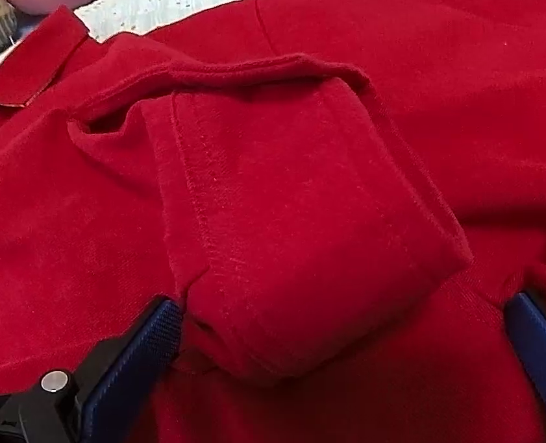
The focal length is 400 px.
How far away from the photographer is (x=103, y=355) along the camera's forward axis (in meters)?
0.09

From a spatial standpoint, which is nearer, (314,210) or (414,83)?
(314,210)

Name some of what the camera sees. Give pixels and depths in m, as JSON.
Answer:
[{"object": "short sleeve", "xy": [297, 231], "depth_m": 0.091}]

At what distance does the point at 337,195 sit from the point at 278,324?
0.106ft

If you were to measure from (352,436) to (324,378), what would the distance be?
0.02 metres

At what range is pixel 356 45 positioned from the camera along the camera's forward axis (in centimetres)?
15.8

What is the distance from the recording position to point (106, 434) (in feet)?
0.23

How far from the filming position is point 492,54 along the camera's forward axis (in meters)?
0.13

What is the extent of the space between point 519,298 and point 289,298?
0.192 ft

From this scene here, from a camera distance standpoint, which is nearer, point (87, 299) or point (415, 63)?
point (87, 299)

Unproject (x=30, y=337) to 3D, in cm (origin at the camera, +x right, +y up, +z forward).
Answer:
(-8.4, -4.0, 11.4)

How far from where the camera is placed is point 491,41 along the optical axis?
0.14 m

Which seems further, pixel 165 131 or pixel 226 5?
pixel 226 5

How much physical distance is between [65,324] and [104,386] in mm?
49

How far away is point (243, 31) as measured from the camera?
0.20 m

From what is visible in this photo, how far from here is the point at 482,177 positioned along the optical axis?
0.346 ft

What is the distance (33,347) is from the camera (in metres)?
0.11

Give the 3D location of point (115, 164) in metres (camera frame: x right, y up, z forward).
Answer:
(-0.057, 0.019, 0.134)
